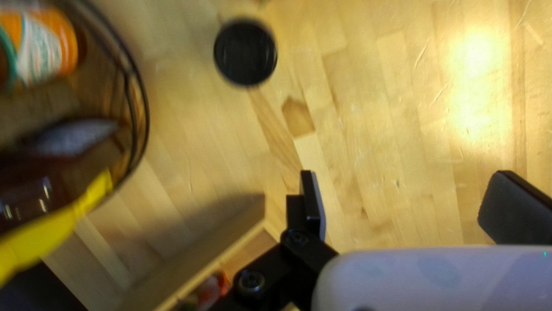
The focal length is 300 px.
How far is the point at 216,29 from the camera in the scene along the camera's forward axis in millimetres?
299

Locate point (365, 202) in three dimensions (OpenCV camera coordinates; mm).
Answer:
(116, 52, 385)

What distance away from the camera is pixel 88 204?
300 millimetres

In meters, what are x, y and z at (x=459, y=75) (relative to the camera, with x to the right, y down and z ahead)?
(0.196, -0.091, 0.320)

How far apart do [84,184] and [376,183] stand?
308mm

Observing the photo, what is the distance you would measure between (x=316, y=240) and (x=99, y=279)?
1.475ft

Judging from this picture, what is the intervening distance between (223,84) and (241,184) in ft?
0.401

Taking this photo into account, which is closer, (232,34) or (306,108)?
(232,34)

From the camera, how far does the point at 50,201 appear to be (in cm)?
20.9

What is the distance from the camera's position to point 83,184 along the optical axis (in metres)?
0.232

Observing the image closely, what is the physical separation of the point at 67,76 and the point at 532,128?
0.498 meters

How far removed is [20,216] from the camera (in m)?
0.193

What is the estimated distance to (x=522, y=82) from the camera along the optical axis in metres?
0.324

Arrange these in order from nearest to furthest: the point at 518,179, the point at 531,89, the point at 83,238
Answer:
1. the point at 518,179
2. the point at 531,89
3. the point at 83,238

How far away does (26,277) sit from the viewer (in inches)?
21.11

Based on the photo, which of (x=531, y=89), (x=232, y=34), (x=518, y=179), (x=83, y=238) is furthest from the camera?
(x=83, y=238)

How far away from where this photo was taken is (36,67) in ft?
0.721

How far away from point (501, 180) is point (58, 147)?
291 mm

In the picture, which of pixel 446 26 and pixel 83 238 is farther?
pixel 83 238

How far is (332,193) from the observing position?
1.245 ft

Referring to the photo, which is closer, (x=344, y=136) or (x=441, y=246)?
(x=344, y=136)

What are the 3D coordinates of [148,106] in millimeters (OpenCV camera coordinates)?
(-138, -60, 331)

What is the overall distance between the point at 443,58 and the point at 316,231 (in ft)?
0.948
